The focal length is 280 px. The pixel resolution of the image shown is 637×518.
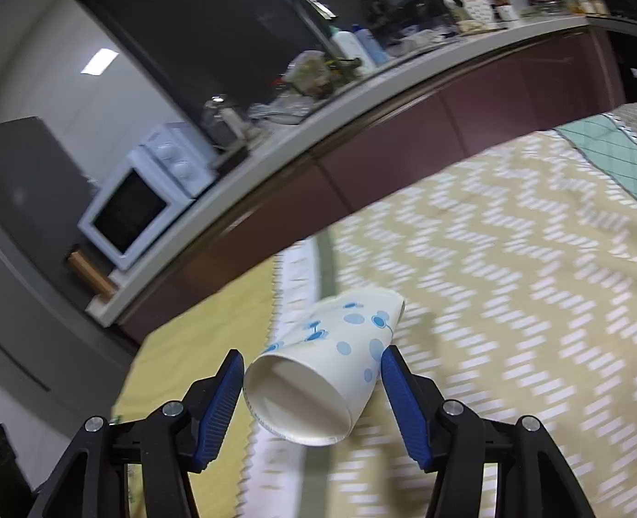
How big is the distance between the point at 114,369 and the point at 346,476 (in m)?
0.83

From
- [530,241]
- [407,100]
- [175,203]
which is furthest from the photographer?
[175,203]

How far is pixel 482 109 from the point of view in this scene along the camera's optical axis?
563 mm

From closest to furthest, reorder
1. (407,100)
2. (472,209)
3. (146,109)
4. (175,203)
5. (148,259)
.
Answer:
(472,209) → (407,100) → (148,259) → (175,203) → (146,109)

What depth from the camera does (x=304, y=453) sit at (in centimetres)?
14.9

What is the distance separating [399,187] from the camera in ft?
2.08

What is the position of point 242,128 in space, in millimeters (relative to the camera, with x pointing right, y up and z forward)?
(-258, 454, 878)

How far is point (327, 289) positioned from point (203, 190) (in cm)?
68.1

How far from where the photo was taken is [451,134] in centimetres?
58.7

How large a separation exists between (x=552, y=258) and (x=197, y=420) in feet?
0.68

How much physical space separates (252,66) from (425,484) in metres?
1.32

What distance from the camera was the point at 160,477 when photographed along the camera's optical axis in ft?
0.14

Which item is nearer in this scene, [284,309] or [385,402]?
[385,402]

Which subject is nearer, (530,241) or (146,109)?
(530,241)

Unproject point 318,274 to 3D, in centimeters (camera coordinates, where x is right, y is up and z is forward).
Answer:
(0.0, -1.5, 27.8)

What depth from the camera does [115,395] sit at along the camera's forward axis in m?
0.68

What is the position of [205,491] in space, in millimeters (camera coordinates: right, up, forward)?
(-90, -184, 155)

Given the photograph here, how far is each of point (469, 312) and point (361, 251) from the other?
12.7cm

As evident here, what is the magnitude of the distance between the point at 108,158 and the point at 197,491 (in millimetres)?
1266

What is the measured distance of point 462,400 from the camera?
0.12 metres

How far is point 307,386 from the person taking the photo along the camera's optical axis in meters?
0.10

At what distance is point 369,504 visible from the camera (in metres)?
0.10

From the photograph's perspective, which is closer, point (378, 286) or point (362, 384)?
point (362, 384)
